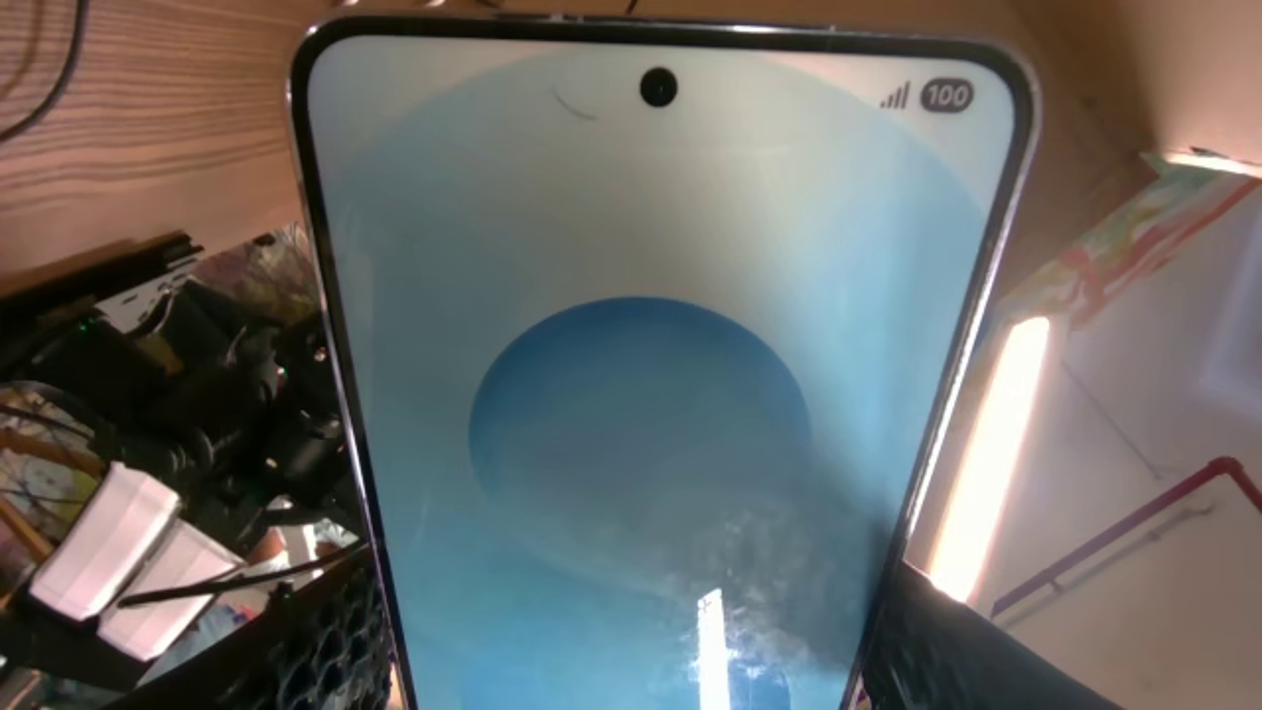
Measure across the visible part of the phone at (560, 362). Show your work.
Real span ≈ 7.1 cm
Endpoints: (336, 362), (961, 362)
Span in the image = 961 − 336 = 625 px
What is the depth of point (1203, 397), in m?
2.126
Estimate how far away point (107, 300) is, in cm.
45.7
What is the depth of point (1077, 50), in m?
0.755
